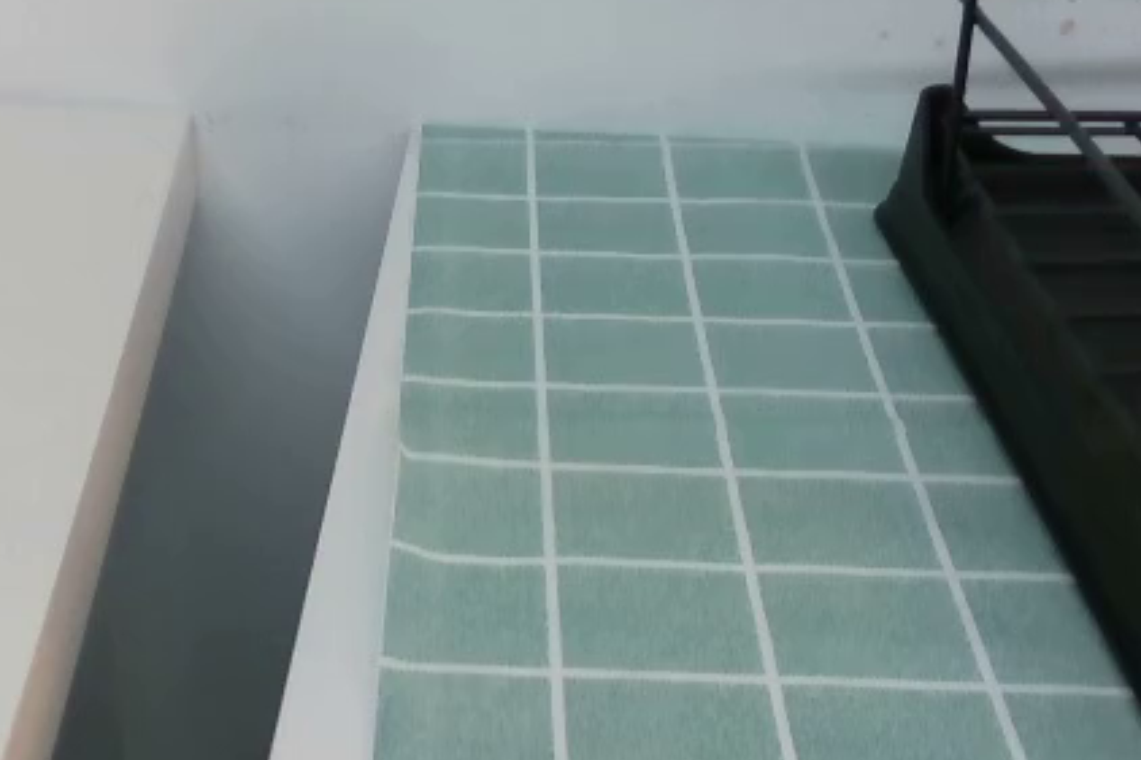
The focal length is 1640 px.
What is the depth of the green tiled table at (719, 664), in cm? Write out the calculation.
Physical span ≈ 17.6 cm
Opposite edges: (385, 641), (1129, 693)
Span in the image = sqrt((1129 - 385)^2 + (693 - 641)^2) = 746 px
Depth = focal length * physical span / span in the image = 1640 * 17.6 / 746 = 38.7 cm
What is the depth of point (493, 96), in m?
0.64
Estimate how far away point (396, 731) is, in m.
0.38
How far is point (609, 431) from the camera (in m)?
0.48
